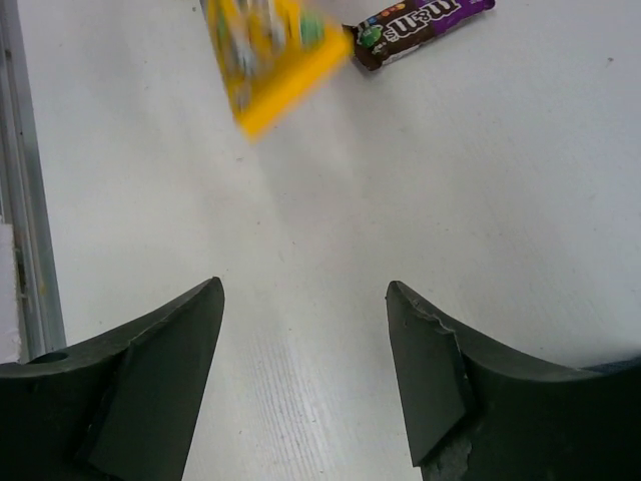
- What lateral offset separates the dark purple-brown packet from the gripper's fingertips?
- Right by 7.2 cm.
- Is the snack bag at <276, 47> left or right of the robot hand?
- Left.
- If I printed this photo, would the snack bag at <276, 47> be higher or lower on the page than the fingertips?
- Higher.
